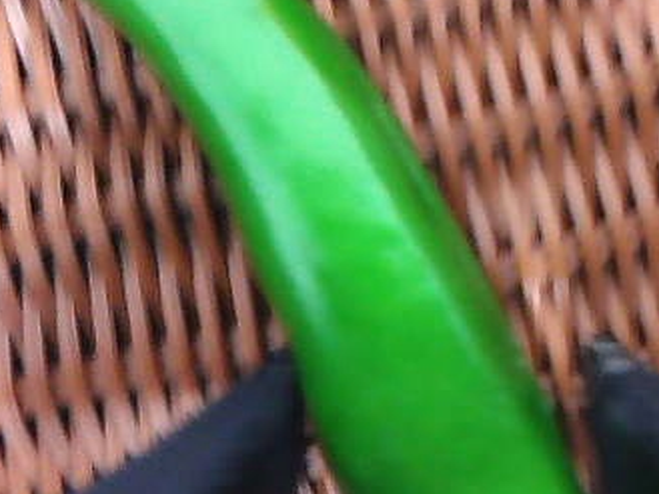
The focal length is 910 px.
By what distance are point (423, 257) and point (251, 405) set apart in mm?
28

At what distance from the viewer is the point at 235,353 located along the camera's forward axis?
0.154 metres

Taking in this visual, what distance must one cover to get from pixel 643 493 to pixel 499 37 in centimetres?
7.3

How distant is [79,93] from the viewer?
6.02 inches

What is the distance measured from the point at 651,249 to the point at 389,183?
0.055m

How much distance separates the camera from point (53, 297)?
15.7 centimetres

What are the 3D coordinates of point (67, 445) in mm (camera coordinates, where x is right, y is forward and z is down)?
(-42, 159, 32)

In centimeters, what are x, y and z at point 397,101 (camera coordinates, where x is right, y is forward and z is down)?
(1.1, 14.5, -2.4)

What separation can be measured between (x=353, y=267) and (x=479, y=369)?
0.020 metres

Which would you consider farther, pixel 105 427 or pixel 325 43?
pixel 105 427

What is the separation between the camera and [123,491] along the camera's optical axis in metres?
0.093

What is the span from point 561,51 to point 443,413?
0.065m

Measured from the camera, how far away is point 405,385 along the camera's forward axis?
112 mm

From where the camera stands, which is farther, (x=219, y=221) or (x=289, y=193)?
(x=219, y=221)

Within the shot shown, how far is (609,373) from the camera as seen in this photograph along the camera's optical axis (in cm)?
12.3

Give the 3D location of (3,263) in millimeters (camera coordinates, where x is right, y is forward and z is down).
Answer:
(-52, 157, 2)

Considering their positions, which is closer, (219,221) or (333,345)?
(333,345)

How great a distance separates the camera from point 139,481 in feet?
0.312

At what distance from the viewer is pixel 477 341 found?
112 mm

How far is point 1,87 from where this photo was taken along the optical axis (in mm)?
154

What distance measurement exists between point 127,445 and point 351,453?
0.056 metres
